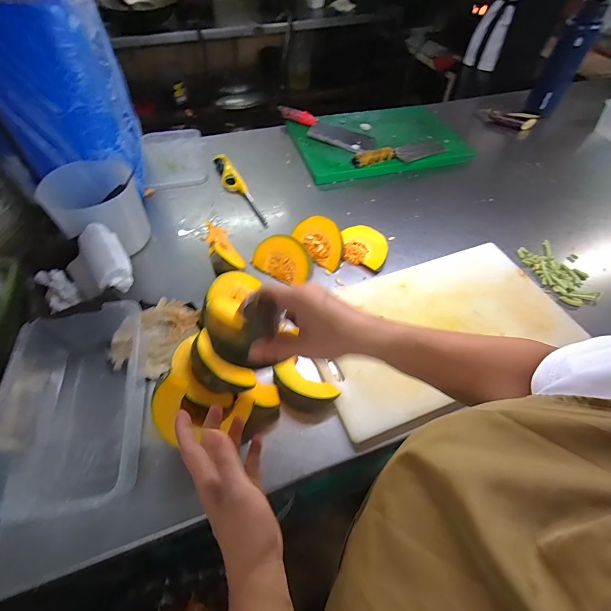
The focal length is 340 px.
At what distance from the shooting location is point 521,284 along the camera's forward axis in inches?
24.93

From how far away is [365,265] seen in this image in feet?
2.158

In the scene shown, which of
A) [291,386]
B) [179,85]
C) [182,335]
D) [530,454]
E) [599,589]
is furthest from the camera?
[179,85]

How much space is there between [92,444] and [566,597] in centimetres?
51.3

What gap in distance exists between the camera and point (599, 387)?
21.1 centimetres

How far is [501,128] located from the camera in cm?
110.2

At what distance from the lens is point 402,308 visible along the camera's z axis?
1.922 ft

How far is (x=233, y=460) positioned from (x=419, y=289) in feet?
1.528

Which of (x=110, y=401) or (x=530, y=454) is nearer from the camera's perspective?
(x=530, y=454)

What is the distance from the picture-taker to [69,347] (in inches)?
20.22

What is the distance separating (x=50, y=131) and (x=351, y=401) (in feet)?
2.235

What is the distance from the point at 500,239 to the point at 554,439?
662 millimetres

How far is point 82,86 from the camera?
0.558 metres

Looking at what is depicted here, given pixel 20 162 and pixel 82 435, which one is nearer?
pixel 82 435

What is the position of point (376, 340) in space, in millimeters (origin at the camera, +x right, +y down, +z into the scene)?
(68, 33, 319)

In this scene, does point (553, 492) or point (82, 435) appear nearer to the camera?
point (553, 492)

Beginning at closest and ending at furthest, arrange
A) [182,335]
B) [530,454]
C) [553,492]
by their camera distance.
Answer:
[553,492]
[530,454]
[182,335]

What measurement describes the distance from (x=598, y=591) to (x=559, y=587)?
1.8cm

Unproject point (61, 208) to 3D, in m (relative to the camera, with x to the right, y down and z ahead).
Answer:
(-0.417, -0.166, 0.573)

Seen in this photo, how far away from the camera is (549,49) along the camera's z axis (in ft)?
5.730

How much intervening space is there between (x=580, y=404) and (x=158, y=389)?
1.323 ft

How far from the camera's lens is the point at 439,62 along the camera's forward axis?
90.99 inches

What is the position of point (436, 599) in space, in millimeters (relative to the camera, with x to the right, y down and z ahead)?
(75, 169, 193)
